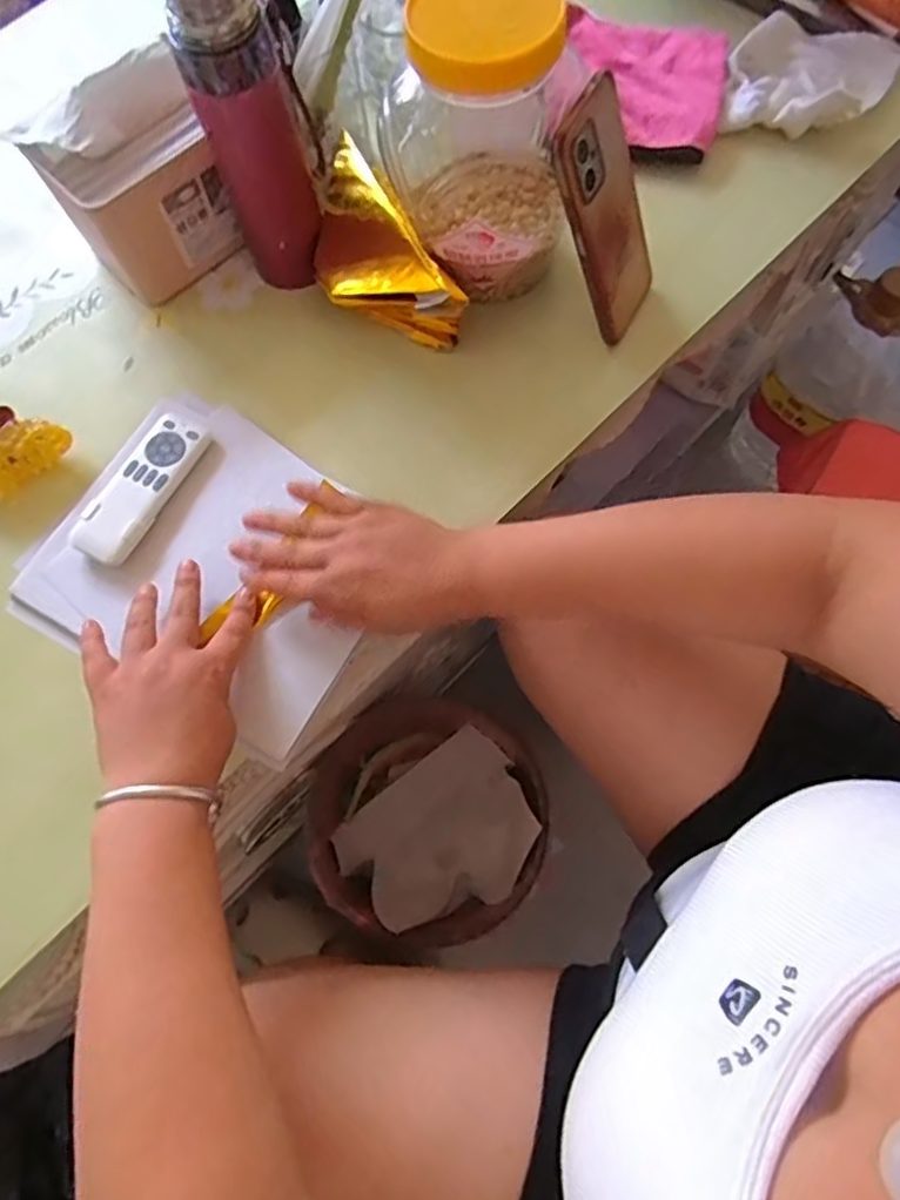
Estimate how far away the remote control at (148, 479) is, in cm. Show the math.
Edges: (190, 416), (88, 558)
True size parallel to the image plane ~ 13.1 cm
Size in pixels = sqrt((190 - 88)**2 + (558 - 416)**2) = 175 px
Focal length ~ 700 px
Distance from the camera = focal length * true size / size in pixels = 700 * 13.1 / 175 = 52.4 cm
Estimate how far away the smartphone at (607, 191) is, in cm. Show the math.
Edges: (577, 97), (628, 329)
True size parallel to the image plane ~ 16.8 cm
Size in pixels = sqrt((628 - 577)**2 + (329 - 97)**2) = 238 px
Distance from the camera = focal length * true size / size in pixels = 700 * 16.8 / 238 = 49.4 cm
